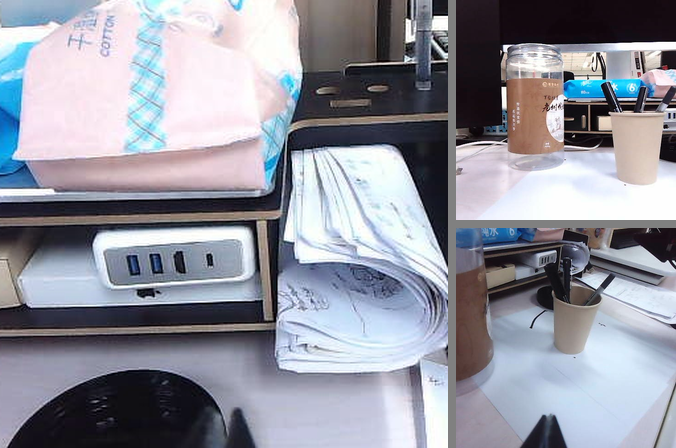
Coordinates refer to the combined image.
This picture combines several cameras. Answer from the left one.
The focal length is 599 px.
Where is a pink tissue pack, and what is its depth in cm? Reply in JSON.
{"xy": [164, 86], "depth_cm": 26.4}
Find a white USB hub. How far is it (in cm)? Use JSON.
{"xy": [173, 259], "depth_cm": 29.8}
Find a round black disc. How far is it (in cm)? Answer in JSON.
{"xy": [106, 438], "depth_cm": 30.0}
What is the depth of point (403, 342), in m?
0.275
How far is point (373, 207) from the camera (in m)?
0.286
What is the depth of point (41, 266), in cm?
32.6
